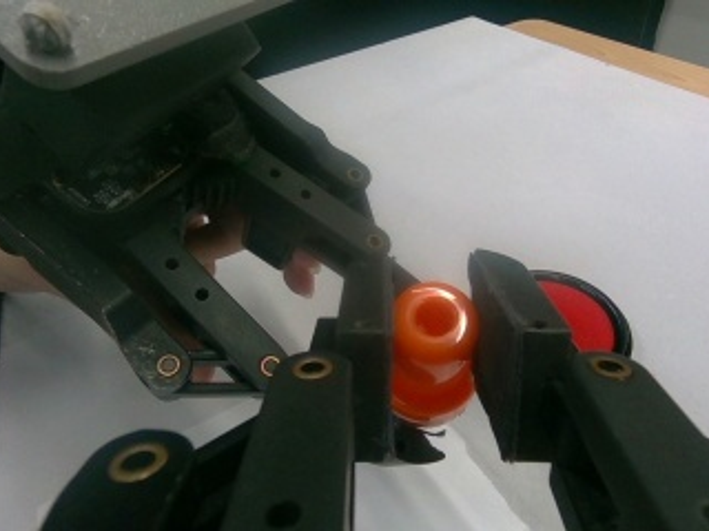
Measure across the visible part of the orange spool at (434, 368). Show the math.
True size ~ 2.8 cm
Opposite edges: (433, 423), (437, 284)
Apparent size = sqrt((437 - 433)**2 + (423 - 284)**2) = 139 px
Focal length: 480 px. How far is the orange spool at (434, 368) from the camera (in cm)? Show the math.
Distance from the camera = focal length * true size / apparent size = 480 * 2.8 / 139 = 9.7 cm
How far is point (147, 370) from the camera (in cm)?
10.2
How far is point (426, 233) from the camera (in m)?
0.28
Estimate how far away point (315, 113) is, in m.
0.41
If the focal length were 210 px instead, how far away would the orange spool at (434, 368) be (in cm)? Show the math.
Distance from the camera = focal length * true size / apparent size = 210 * 2.8 / 139 = 4.2 cm
